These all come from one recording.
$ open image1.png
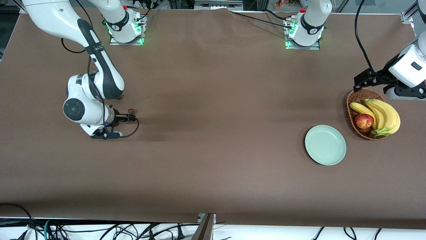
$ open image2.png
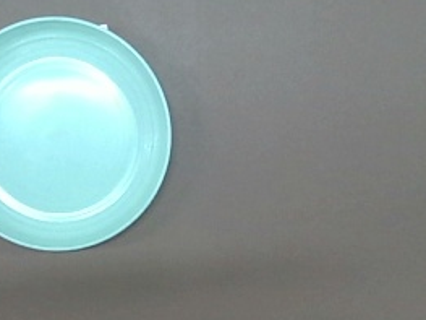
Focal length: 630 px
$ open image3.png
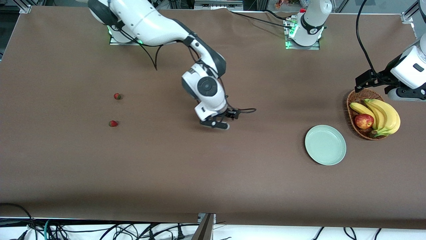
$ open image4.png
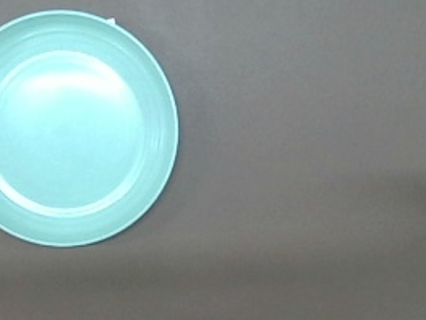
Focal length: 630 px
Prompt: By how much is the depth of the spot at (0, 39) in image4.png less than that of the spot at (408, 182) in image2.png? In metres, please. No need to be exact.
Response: 0.08 m

